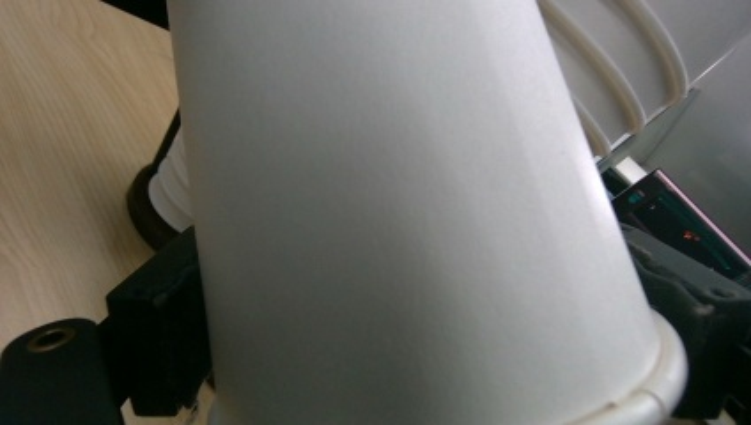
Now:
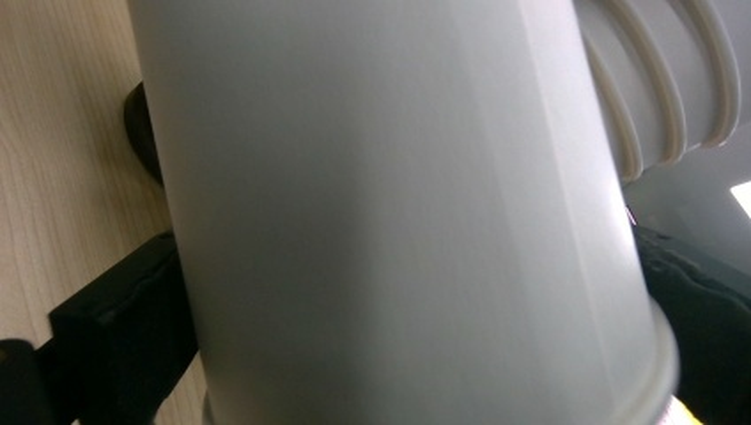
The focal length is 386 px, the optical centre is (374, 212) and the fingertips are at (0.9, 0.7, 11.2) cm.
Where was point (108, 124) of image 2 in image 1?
[115, 219]
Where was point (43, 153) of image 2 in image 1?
[59, 259]
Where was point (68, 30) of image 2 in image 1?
[67, 144]
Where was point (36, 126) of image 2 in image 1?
[49, 237]
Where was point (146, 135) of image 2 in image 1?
[150, 220]
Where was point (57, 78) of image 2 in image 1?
[63, 189]
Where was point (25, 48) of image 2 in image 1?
[32, 170]
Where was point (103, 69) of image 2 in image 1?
[103, 170]
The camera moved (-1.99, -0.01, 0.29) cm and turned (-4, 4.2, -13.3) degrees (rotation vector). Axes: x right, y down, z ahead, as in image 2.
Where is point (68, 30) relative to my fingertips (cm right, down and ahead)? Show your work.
In image 1: (67, 144)
Lens distortion: small
Without the rotation = (67, 144) rotated by (4, -4.2, 13.3) degrees = (40, 32)
Shift in x = 40 - 68 = -28 px
Pixels from centre = 40 - 374 = -334 px
Depth = (focal length * move right - pixels from centre * move ahead) / shift = (386 * (-1.99) - (-334) * 0.29) / (-28) = (-768.14 - (-96.86)) / (-28) = -671.28 / (-28) = 24.0 cm
Right of the camera: about -19.2 cm
Down from the camera: about -11.4 cm
From the fingertips = (right, down, depth) - fingertips = (-19.2, -11.4, 24.0) - (0.9, 0.7, 11.2) = (-20.1, -12.1, 12.8) cm
If I closed now, would that point be between the fingertips? no
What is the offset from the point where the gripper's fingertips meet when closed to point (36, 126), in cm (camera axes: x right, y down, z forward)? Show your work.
In image 1: (49, 237)
Lens distortion: small
Without the rotation = (49, 237) rotated by (4, -4.2, 13.3) degrees = (2, 127)
Shift in x = 2 - 36 = -34 px
Pixels from centre = 2 - 374 = -372 px
Depth = (focal length * move right - pixels from centre * move ahead) / shift = (386 * (-1.99) - (-372) * 0.29) / (-34) = (-768.14 - (-107.88)) / (-34) = -660.26 / (-34) = 19.4 cm
Right of the camera: about -17.2 cm
Down from the camera: about -4.3 cm
From the fingertips = (right, down, depth) - fingertips = (-17.2, -4.3, 19.4) - (0.9, 0.7, 11.2) = (-18.1, -5.0, 8.2) cm
If I closed now, would that point be between the fingertips? no
